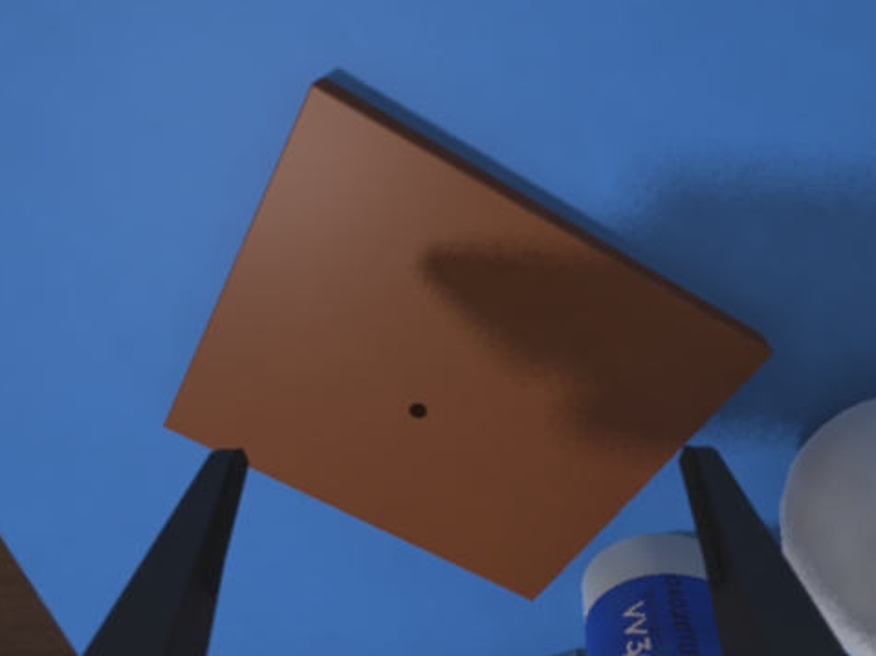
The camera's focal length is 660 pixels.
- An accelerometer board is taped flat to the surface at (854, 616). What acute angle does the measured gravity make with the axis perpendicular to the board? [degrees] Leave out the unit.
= 50
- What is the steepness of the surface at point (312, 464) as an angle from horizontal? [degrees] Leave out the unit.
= 0
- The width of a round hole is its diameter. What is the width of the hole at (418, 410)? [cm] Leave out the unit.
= 0.5
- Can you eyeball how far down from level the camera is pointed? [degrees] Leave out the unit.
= 59
